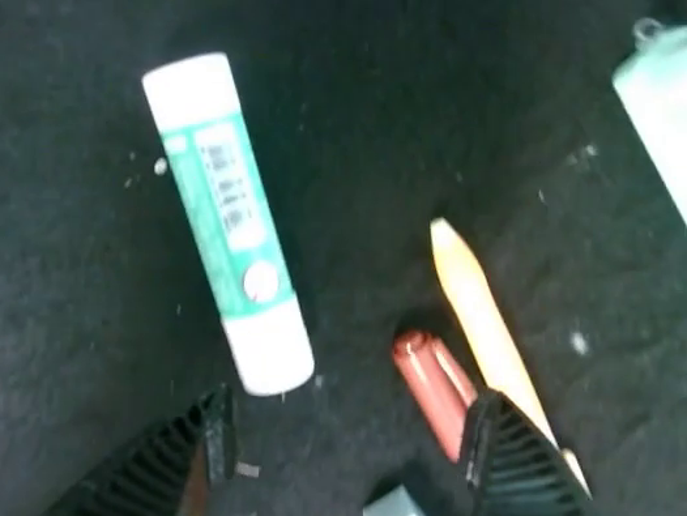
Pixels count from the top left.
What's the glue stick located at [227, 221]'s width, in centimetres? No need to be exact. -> Approx. 2 centimetres
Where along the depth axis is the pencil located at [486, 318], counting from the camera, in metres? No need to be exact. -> Approx. 0.16 metres
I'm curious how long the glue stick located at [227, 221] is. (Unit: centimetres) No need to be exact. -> Approx. 9 centimetres
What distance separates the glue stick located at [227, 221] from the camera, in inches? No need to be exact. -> Approx. 6 inches
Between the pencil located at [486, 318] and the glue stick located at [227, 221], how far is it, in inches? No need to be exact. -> Approx. 3 inches
